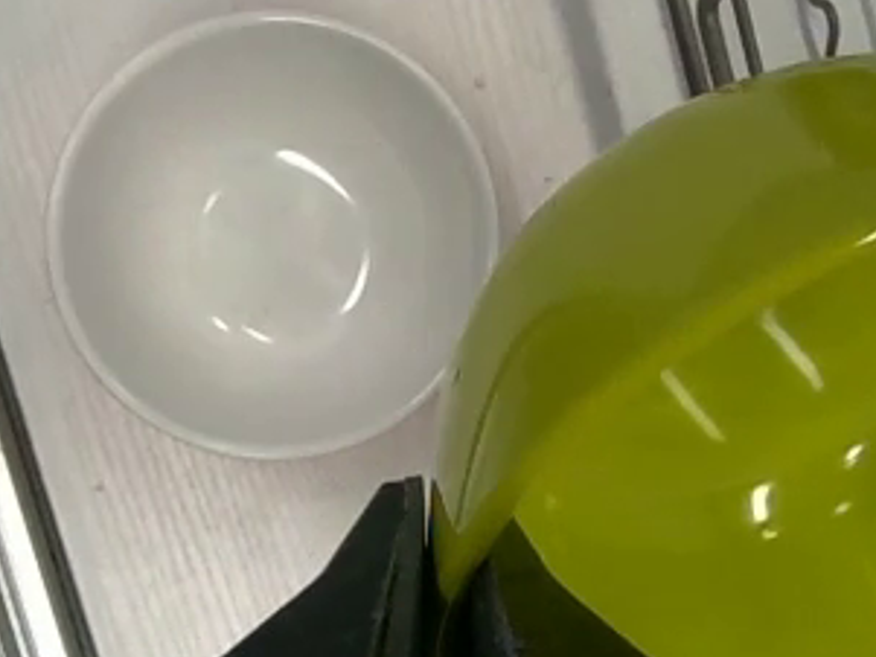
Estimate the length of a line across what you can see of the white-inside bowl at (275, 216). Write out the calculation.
Actual size: about 11.6 cm
Edges: (175, 435), (357, 32)
Apparent size = sqrt((357 - 175)^2 + (435 - 32)^2) = 442 px
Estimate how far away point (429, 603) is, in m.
0.113
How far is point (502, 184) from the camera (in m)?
0.359
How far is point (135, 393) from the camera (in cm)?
29.8
